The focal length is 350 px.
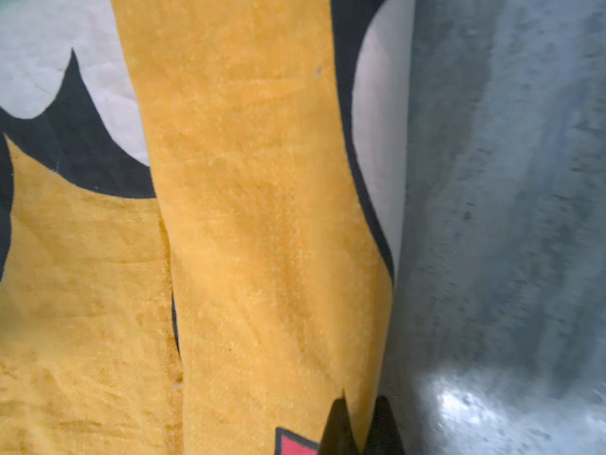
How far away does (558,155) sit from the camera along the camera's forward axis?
8.5 centimetres

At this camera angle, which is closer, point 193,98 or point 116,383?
point 193,98

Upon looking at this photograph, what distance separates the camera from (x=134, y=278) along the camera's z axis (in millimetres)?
147

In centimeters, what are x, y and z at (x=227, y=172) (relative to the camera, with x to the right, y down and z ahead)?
(-2.2, -1.6, 11.1)

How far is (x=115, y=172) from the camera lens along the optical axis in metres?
0.143

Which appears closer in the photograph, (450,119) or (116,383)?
(450,119)

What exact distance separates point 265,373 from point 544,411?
3.49 inches

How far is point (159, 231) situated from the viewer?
0.138 meters

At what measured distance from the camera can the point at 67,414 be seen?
18.2 cm

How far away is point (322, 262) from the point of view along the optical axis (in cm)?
10.4

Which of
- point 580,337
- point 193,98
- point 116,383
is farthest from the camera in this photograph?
point 116,383

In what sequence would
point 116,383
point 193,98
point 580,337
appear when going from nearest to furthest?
point 580,337, point 193,98, point 116,383

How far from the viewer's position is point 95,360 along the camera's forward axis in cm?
16.6

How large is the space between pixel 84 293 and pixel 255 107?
115 millimetres

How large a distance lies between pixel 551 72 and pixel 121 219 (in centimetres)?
15.4

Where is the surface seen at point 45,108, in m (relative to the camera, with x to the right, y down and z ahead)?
(-0.103, -0.045, 0.156)

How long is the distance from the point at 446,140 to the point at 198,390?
12.2 centimetres

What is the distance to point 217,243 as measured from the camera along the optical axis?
0.386 feet

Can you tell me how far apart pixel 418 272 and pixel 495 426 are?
5.2cm

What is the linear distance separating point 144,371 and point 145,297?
0.031 metres

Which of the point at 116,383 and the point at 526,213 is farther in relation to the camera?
the point at 116,383

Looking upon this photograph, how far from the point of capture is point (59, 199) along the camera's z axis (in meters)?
0.161

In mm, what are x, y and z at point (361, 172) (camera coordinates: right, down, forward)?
(17, -14, 93)
